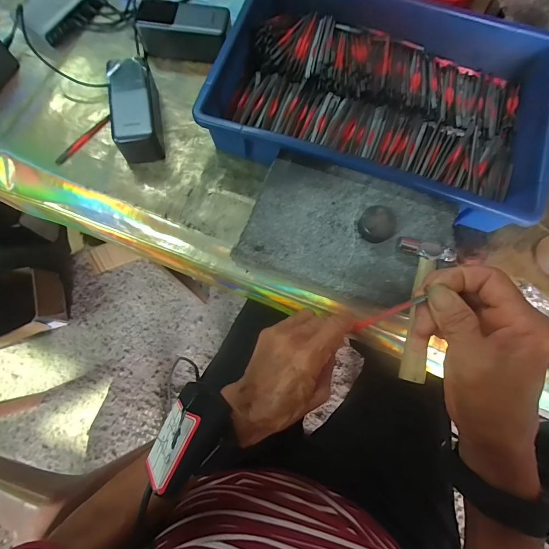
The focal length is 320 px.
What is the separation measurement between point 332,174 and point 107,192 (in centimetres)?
29.8

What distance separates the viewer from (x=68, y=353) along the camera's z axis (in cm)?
88.2

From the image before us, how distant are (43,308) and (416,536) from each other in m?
0.86

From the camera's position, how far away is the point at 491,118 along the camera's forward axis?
457 millimetres

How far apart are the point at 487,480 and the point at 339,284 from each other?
203 mm

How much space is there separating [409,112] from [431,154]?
0.08m

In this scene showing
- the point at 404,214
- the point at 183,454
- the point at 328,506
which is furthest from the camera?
the point at 404,214

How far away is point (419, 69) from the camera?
466 mm

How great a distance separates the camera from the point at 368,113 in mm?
431

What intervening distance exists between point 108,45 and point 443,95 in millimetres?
510

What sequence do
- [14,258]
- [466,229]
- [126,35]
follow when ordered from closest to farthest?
[466,229] < [126,35] < [14,258]

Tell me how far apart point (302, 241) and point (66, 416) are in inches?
33.69

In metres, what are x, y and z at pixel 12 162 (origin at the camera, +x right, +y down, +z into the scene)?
(-0.353, -0.151, 0.431)

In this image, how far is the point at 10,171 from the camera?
43.4cm

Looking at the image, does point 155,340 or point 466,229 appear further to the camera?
point 155,340

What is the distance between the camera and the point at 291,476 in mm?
334

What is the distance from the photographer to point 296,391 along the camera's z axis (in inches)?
9.08

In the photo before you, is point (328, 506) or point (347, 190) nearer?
point (328, 506)

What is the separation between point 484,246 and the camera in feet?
1.41

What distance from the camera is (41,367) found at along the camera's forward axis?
2.865 ft

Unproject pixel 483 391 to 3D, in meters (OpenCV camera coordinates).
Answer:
(0.117, 0.065, 0.179)

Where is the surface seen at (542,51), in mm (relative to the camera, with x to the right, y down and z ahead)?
(363, -301, 432)

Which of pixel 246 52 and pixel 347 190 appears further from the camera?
pixel 246 52
